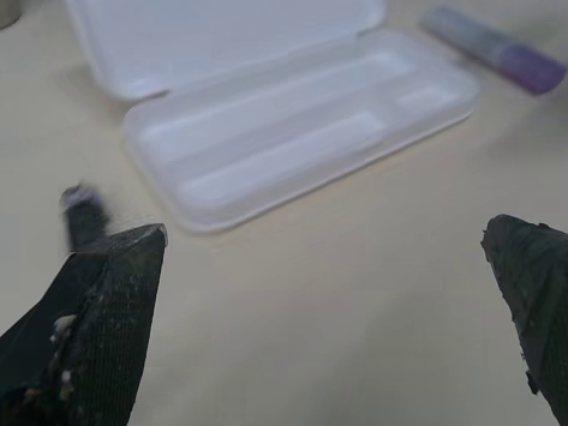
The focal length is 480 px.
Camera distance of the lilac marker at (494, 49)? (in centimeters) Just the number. 33.1
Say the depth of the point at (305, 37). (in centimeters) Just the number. 32.8
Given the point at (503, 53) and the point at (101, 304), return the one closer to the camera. point at (101, 304)
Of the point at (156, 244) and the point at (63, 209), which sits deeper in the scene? point at (63, 209)
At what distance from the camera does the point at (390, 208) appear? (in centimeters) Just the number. 23.2
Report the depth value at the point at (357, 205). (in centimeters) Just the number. 23.2
